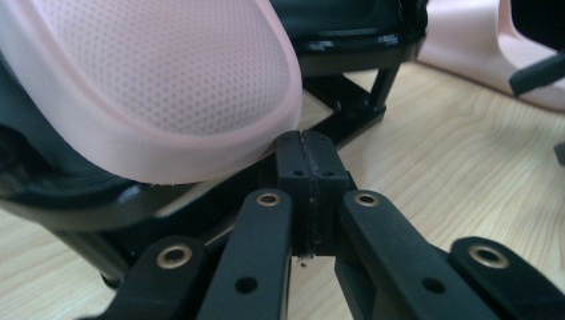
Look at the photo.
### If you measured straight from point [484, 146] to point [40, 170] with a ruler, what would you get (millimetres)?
330 mm.

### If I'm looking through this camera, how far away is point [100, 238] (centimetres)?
13.6 cm.

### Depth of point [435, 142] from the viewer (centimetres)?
27.5 cm.

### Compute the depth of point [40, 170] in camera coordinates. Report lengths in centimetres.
9.5 cm.

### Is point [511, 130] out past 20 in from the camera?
No.

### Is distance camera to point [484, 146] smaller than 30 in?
Yes.

